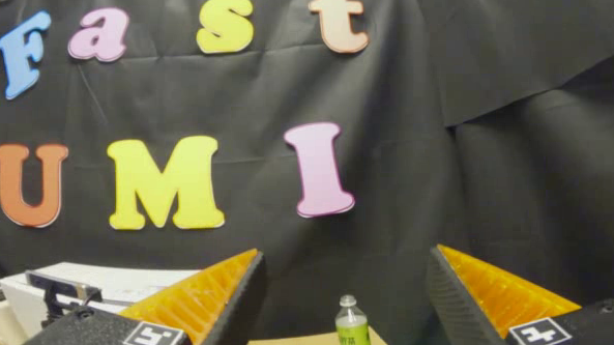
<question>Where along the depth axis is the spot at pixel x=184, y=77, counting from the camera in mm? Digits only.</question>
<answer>897</answer>
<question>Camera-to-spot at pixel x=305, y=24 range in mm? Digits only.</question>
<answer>963</answer>
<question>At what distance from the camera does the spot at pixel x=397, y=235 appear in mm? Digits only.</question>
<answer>912</answer>
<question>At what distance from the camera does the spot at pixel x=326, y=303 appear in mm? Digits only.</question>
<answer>859</answer>
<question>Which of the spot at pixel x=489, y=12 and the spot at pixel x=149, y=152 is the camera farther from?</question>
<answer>spot at pixel x=149, y=152</answer>
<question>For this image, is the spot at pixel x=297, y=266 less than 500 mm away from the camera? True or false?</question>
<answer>false</answer>
